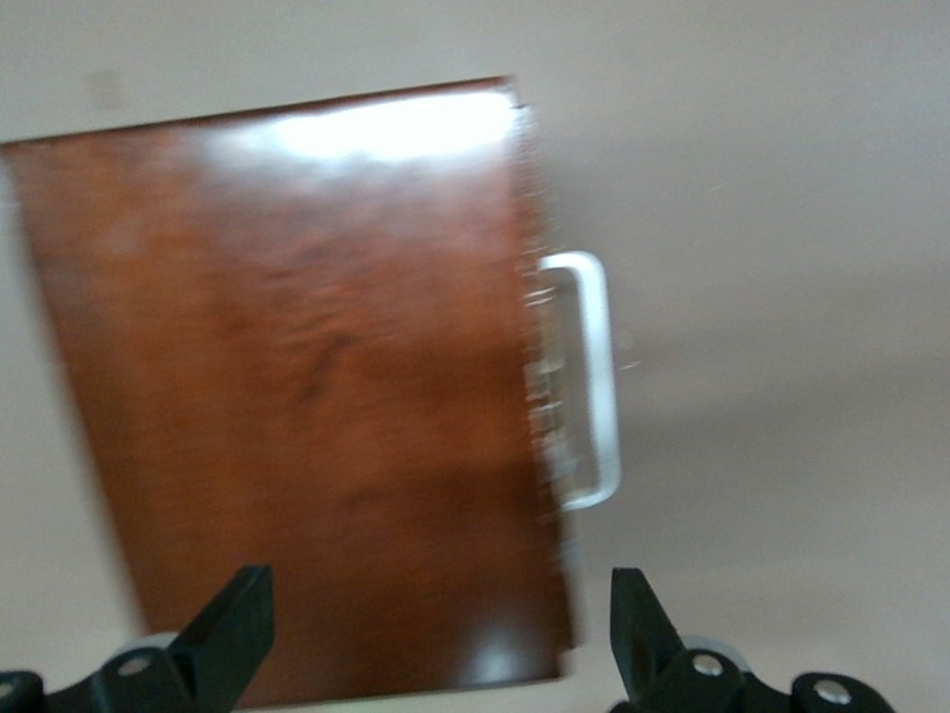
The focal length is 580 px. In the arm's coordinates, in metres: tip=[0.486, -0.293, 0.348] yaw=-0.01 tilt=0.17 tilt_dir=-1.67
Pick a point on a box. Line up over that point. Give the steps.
Box: at (297, 386)
Where the gripper would land: (464, 406)
Offset right in the picture ≈ -0.089 m
Offset up in the picture ≈ 0.012 m
Picture right, in the arm's axes = (cos(yaw), sin(yaw)) = (cos(-0.01), sin(-0.01)) = (1.000, -0.010)
Picture up, in the arm's axes = (-sin(yaw), cos(yaw)) = (0.010, 1.000)
Move = offset right × picture right + offset up × picture up = -0.089 × (1.000, -0.010) + 0.012 × (0.010, 1.000) = (-0.089, 0.013) m
Goal = tip + move = (0.486, -0.293) + (-0.089, 0.013) = (0.397, -0.280) m
Length of the move = √((-0.089)² + 0.013²) = 0.090 m
Lined up already (within 0.02 m)? 0.090 ≥ 0.02, so no
